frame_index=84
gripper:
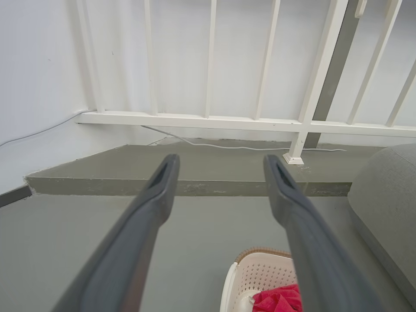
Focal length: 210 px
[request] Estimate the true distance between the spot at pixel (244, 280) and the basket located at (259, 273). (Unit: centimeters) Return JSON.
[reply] {"answer_cm": 3.8}
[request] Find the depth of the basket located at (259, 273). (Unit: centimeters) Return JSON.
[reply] {"answer_cm": 47.3}
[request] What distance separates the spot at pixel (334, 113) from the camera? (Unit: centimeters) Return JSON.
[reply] {"answer_cm": 98.8}
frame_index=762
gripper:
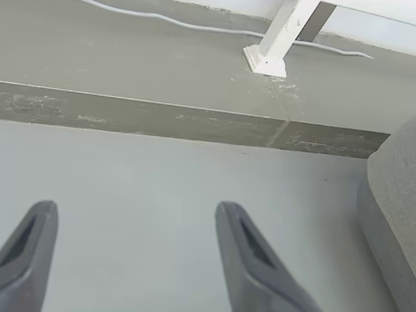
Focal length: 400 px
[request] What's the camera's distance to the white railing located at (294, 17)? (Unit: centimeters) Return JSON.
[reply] {"answer_cm": 73.0}
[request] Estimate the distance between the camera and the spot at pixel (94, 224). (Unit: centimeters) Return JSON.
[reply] {"answer_cm": 52.4}
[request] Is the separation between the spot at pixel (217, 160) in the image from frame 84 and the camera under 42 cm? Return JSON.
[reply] {"answer": false}
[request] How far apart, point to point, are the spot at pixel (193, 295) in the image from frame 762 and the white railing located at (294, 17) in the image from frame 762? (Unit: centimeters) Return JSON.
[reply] {"answer_cm": 48.8}
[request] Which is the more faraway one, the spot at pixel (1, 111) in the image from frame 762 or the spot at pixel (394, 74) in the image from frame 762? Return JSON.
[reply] {"answer": "spot at pixel (394, 74) in the image from frame 762"}
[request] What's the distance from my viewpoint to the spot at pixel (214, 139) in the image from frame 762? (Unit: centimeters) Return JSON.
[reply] {"answer_cm": 71.6}
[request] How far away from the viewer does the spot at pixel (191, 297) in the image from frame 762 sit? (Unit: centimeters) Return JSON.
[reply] {"answer_cm": 51.5}
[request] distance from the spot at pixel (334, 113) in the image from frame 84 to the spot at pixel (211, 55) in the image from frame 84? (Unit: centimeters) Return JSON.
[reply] {"answer_cm": 69.3}
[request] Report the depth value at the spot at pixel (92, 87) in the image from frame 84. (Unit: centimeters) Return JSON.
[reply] {"answer_cm": 70.0}
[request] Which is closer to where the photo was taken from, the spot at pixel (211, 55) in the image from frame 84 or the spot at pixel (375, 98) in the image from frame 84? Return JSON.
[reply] {"answer": "spot at pixel (211, 55) in the image from frame 84"}
